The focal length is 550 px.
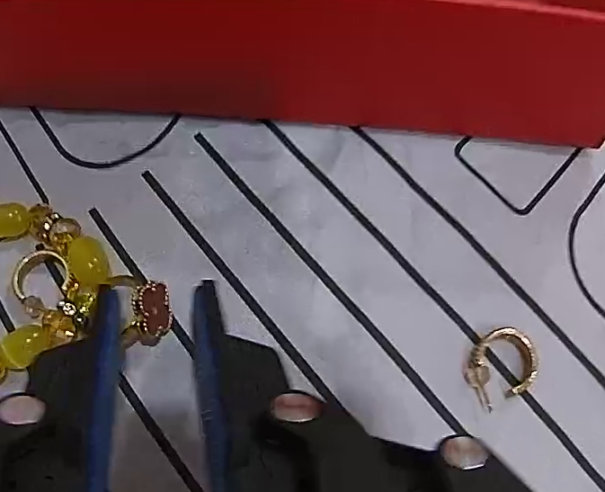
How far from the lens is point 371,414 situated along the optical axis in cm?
12.8

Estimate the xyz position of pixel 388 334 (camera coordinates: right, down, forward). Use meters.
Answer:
(0.022, 0.022, 0.136)

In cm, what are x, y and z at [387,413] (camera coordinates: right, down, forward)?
(2.1, 3.9, 12.8)

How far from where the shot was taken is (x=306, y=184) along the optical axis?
153 mm

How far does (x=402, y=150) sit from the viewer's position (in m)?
0.16

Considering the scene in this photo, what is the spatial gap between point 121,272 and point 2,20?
7.6 centimetres

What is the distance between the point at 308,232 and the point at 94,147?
6.9 centimetres

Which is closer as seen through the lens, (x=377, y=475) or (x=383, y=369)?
(x=377, y=475)

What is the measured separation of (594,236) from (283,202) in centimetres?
9.3

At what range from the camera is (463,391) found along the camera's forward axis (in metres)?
0.13

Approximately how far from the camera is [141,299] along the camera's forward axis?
5.30 inches

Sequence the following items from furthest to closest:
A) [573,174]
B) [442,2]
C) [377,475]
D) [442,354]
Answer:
1. [573,174]
2. [442,354]
3. [442,2]
4. [377,475]

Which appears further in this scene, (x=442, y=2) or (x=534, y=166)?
(x=534, y=166)

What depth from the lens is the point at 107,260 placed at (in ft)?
0.46

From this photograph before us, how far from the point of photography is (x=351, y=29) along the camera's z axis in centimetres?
12.3

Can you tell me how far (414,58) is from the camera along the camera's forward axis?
131 millimetres

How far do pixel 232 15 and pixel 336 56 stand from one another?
1.10 inches

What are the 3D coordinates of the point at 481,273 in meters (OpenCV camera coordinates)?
(0.048, 0.008, 0.144)

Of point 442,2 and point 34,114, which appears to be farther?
point 34,114

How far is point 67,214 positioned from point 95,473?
0.09 meters

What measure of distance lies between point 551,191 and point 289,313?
0.09 meters

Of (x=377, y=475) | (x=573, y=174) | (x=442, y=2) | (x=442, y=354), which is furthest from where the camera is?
(x=573, y=174)

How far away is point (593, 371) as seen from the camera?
13.2 cm
